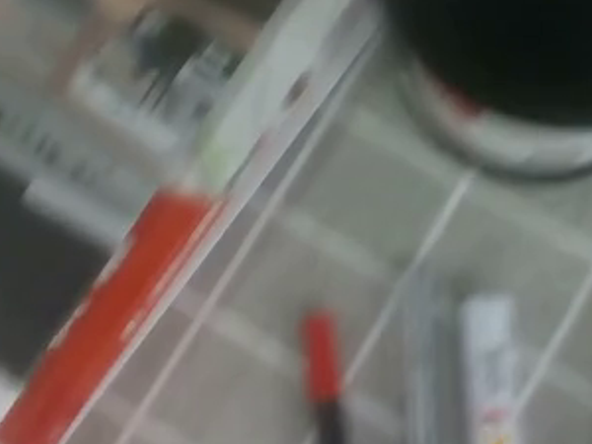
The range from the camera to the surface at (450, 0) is 36 centimetres.
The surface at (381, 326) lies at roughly 36 centimetres from the camera.
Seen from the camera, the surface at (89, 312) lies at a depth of 36 centimetres.
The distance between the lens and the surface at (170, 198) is 36 centimetres.
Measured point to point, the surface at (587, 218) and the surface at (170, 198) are 13 centimetres apart.
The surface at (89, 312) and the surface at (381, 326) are 9 centimetres apart.
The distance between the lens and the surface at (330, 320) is 37 centimetres.
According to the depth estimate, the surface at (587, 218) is 36 centimetres from the camera.
